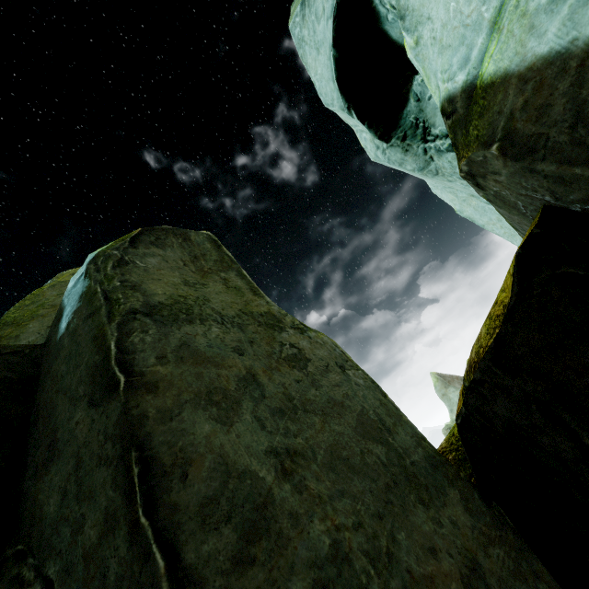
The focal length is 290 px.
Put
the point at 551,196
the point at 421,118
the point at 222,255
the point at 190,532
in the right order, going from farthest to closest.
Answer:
the point at 421,118 → the point at 222,255 → the point at 551,196 → the point at 190,532

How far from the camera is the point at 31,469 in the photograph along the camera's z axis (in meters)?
1.15

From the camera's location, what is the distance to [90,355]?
4.16 feet

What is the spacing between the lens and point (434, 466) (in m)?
1.30

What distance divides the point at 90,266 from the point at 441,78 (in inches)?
84.3

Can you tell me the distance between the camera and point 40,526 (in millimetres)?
999

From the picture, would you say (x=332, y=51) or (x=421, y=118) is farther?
(x=421, y=118)

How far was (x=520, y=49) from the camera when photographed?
91cm

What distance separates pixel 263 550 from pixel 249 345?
32.7 inches

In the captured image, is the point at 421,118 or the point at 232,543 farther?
the point at 421,118

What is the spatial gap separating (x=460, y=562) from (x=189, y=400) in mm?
1099

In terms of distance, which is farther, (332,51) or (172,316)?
(332,51)

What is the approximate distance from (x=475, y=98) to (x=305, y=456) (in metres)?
1.52

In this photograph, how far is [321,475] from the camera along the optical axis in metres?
1.09

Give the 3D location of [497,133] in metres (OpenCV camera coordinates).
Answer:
(0.71, -0.56, 1.03)

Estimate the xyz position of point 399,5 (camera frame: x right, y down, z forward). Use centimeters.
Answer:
(47, -129, 132)

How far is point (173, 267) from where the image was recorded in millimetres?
2094

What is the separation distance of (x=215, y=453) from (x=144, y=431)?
0.81ft

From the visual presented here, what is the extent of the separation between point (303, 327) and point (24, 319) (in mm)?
2327

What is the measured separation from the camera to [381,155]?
121 inches

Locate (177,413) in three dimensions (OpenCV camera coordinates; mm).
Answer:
(-423, 430, 1062)

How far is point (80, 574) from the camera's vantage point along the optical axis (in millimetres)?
860

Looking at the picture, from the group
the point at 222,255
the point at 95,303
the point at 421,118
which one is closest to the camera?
the point at 95,303
